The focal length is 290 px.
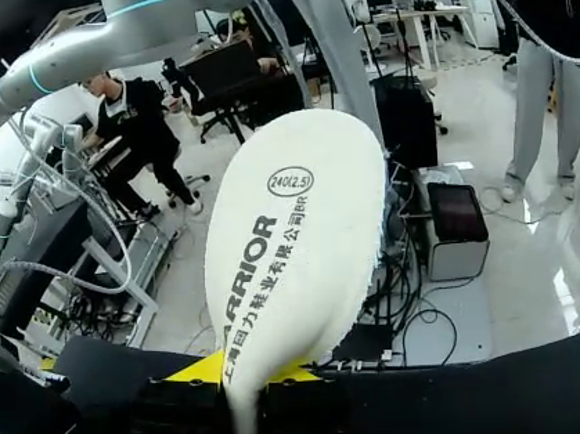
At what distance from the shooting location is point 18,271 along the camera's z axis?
2.440ft

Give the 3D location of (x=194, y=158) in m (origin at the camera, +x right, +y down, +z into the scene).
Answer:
(-1.031, -0.667, 3.064)

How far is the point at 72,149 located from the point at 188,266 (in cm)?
101.7

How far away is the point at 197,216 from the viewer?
2.128m

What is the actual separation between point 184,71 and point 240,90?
318 mm

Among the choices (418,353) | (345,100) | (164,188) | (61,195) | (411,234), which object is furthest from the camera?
(164,188)

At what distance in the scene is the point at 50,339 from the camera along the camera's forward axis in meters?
0.820

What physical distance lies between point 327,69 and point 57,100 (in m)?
4.591

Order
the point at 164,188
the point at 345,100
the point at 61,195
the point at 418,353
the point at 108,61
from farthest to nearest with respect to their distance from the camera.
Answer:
1. the point at 164,188
2. the point at 61,195
3. the point at 418,353
4. the point at 345,100
5. the point at 108,61

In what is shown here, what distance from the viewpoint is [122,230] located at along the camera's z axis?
1638mm

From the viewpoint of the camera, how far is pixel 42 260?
821mm

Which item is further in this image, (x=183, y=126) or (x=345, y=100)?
(x=183, y=126)

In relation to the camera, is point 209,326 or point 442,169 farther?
point 209,326

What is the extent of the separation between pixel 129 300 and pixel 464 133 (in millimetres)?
2576

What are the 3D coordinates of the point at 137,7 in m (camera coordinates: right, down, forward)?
(-0.175, -0.275, 0.263)

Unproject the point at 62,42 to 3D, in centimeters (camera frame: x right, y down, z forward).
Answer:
(-29.0, -25.6, 25.5)

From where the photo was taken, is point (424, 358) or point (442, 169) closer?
point (424, 358)

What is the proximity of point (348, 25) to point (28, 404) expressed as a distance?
90.3cm

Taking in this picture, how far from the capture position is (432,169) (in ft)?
3.733

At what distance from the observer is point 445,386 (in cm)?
22.4

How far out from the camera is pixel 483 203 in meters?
1.334

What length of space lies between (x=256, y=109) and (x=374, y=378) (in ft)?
5.840

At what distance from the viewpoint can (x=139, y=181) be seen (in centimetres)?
301.0
